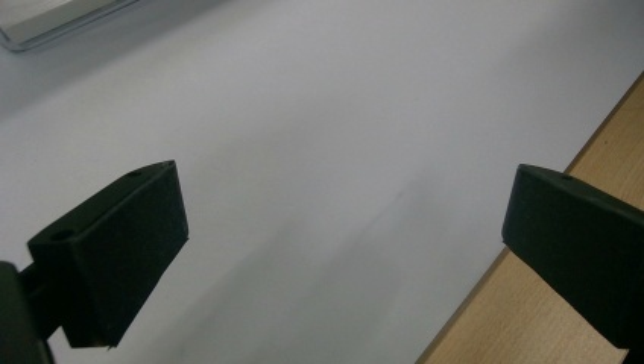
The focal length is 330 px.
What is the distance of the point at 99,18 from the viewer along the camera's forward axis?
200 millimetres

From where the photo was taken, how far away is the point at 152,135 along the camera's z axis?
6.26 inches

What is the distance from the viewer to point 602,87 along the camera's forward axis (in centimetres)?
18.0

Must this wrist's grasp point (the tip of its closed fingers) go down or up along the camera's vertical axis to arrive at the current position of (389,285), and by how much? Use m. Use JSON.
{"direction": "down", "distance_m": 0.038}

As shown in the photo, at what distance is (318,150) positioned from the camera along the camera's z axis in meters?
0.156

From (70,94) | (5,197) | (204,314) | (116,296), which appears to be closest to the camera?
(116,296)

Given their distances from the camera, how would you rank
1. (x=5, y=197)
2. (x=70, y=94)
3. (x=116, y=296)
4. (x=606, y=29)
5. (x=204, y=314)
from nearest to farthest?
(x=116, y=296) < (x=204, y=314) < (x=5, y=197) < (x=70, y=94) < (x=606, y=29)

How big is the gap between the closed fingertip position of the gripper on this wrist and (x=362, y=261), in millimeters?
36

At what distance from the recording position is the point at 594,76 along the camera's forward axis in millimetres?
184

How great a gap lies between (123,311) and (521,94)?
0.198 metres

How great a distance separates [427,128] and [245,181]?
92mm

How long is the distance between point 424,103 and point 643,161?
0.107 meters

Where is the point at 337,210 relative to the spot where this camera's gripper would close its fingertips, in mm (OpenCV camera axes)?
(-3, 10, 30)

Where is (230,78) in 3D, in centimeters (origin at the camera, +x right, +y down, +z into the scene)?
(-5.0, -5.7, 17.9)

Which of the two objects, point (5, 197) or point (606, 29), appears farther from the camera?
point (606, 29)

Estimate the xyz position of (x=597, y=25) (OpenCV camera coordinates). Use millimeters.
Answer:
(172, -99, 205)

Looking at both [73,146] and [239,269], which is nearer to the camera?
[239,269]

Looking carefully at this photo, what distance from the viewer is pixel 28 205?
0.140m

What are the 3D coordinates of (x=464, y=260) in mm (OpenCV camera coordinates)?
(57, 31, 132)

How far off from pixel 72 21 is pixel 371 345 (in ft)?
0.767

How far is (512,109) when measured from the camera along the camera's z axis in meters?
0.171

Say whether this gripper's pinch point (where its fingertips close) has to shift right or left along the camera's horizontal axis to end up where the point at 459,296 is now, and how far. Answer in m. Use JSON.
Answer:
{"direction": "right", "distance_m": 0.042}

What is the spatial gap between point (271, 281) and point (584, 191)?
10.1cm

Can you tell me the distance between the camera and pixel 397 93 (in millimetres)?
175

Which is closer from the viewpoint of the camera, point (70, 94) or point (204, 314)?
point (204, 314)

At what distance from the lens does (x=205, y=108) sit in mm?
168

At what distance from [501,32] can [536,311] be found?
16.3 cm
